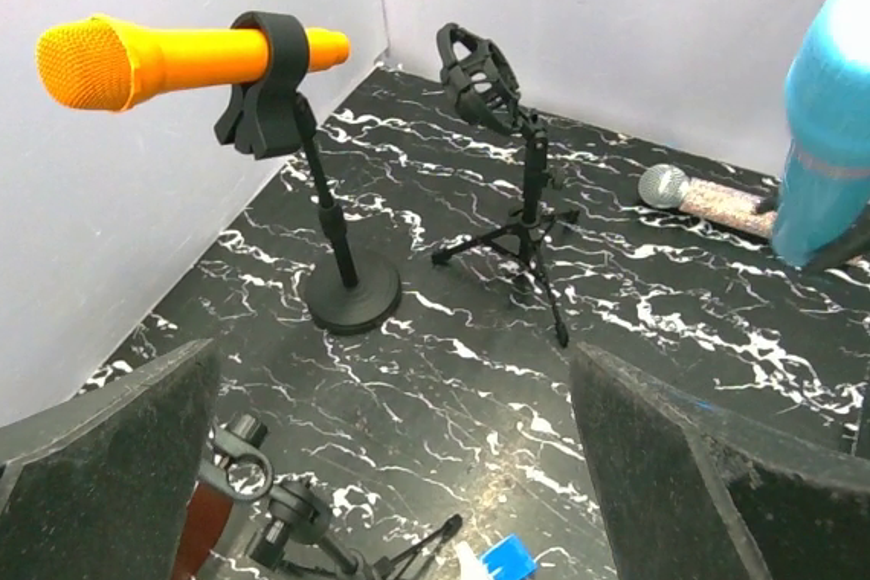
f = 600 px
gripper to the tripod at column 301, row 516: go left or go right?
left
Find: distance between gripper tips and the microphone at column 101, row 61. In inches, please. Digits only.
10.1
